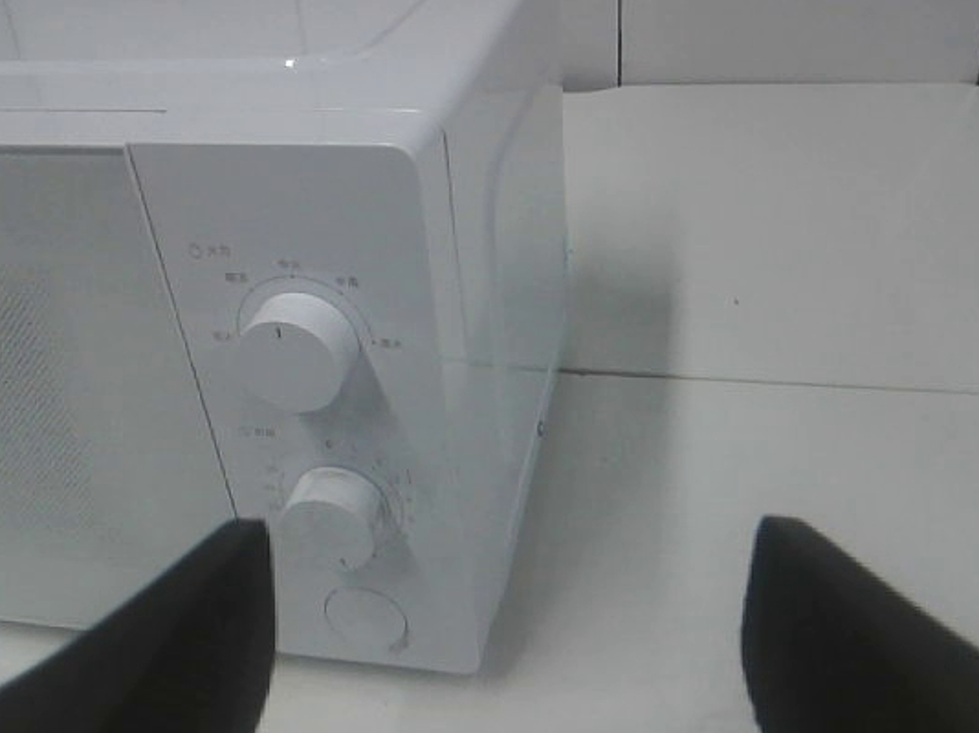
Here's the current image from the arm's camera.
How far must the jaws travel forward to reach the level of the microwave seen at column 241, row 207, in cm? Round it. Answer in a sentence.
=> The along-axis distance from the fingertips to the microwave seen at column 241, row 207 works out to 19 centimeters.
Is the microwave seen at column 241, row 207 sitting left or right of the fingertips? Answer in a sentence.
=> To center on the microwave seen at column 241, row 207, the arm must translate left.
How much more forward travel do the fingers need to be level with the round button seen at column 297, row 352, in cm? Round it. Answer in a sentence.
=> The round button seen at column 297, row 352 lies ahead of the gripper tips, along the gripper axis, by 17 centimeters.
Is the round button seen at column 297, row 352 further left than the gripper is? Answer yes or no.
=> yes
